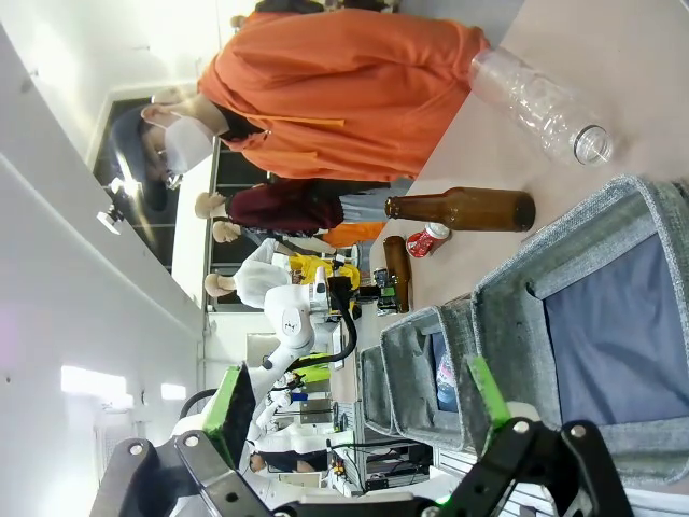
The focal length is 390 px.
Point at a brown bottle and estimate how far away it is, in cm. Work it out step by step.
Pixel: (460, 209)
Endpoints: (459, 230), (461, 188)
Span in pixels = √((461 − 459)² + (230 − 188)²) = 42 px
True span ≈ 5.1 cm
Distance from the camera = focal length × true span / span in pixels = 390 × 5.1 / 42 = 47.4 cm
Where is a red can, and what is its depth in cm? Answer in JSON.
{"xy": [422, 242], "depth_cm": 75.7}
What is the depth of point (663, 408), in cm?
24.2
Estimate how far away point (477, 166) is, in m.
0.597
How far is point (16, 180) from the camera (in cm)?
174.3
